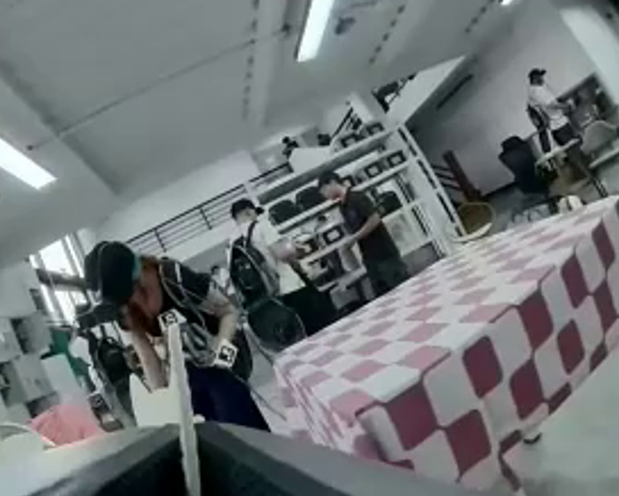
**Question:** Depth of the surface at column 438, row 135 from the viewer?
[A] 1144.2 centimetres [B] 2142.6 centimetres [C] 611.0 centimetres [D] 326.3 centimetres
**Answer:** [C] 611.0 centimetres

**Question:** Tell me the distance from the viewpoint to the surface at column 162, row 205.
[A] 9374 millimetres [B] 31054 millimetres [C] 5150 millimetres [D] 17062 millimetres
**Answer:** [C] 5150 millimetres

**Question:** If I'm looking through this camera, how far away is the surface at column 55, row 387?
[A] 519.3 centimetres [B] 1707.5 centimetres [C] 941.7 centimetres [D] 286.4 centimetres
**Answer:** [D] 286.4 centimetres

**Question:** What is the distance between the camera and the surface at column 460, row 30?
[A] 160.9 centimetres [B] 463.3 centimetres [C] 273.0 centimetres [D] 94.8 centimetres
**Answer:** [B] 463.3 centimetres

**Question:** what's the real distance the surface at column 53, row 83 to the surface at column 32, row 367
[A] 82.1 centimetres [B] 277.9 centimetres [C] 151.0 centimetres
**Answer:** [B] 277.9 centimetres

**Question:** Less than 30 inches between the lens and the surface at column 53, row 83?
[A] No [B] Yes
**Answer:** [A] No

